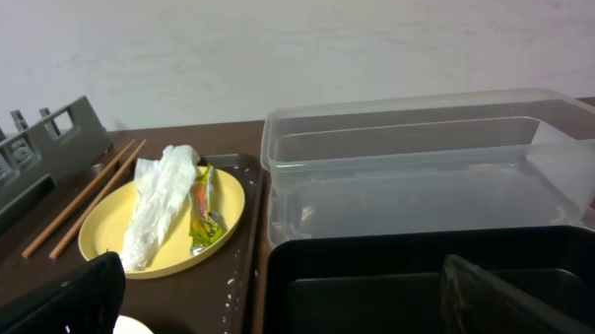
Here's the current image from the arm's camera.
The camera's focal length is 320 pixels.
Moving the dark serving tray near column 353, row 286 horizontally to reach the yellow plate near column 100, row 236: right or left? Return JSON.
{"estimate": "left"}

Which vertical direction in image space increases the gripper's clearance from the dark serving tray near column 353, row 286? Return JSON.
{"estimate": "up"}

